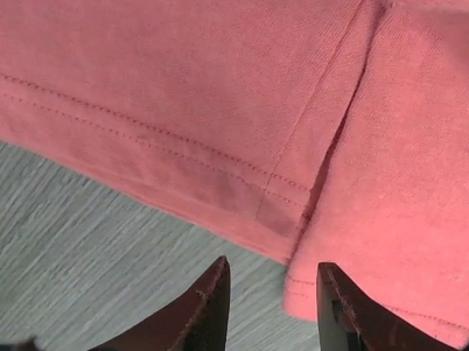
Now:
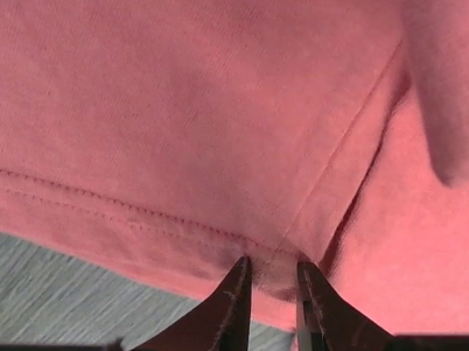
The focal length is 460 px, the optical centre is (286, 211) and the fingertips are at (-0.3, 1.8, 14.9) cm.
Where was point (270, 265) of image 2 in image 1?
[266, 191]
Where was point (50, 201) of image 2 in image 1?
[71, 116]
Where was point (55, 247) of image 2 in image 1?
[72, 163]
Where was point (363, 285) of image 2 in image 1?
[352, 213]
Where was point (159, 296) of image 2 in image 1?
[164, 225]
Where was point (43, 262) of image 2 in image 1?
[61, 185]
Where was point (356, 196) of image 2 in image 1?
[344, 117]
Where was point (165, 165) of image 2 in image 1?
[173, 83]
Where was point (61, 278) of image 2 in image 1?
[76, 202]
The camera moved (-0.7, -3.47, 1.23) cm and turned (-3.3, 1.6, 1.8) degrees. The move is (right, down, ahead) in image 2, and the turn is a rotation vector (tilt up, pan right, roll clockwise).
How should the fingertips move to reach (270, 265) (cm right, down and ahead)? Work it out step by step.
Same point in image 1: (266, 191)
Lens distortion: small
Corrected for the turn = (266, 191) rotated by (3.3, -1.6, -1.8) degrees = (252, 165)
Parallax in y = 165 − 265 = -100 px
Pixels from centre = 165 − 211 = -46 px
Depth = (focal length × move down − pixels from centre × move ahead) ÷ parallax = (460 × (-3.47) − (-46) × 1.23) ÷ (-100) = (-1596.2 − (-56.58)) ÷ (-100) = -1539.62 ÷ (-100) = 15.4 cm
Right of the camera = (x − centre x) × depth ÷ focal length = (270 − 286) × 15.4 ÷ 460 = -0.5 cm
Down from the camera = (y − centre y) × depth ÷ focal length = (265 − 211) × 15.4 ÷ 460 = 1.8 cm
From the fingertips = (right, down, depth) − fingertips = (-0.5, 1.8, 15.4) − (-0.3, 1.8, 14.9) = (-0.2, 0.0, 0.5) cm
Between the fingers? yes
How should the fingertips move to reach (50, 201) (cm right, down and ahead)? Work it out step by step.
Same point in image 1: (71, 116)
Lens distortion: small
Corrected for the turn = (71, 116) rotated by (3.3, -1.6, -1.8) degrees = (49, 94)
Parallax in y = 94 − 201 = -107 px
Pixels from centre = 94 − 211 = -117 px
Depth = (focal length × move down − pixels from centre × move ahead) ÷ parallax = (460 × (-3.47) − (-117) × 1.23) ÷ (-107) = (-1596.2 − (-143.91)) ÷ (-107) = -1452.29 ÷ (-107) = 13.6 cm
Right of the camera = (x − centre x) × depth ÷ focal length = (50 − 286) × 13.6 ÷ 460 = -7.0 cm
Down from the camera = (y − centre y) × depth ÷ focal length = (201 − 211) × 13.6 ÷ 460 = -0.3 cm
From the fingertips = (right, down, depth) − fingertips = (-7.0, -0.3, 13.6) − (-0.3, 1.8, 14.9) = (-6.7, -2.1, -1.3) cm
Between the fingers? no
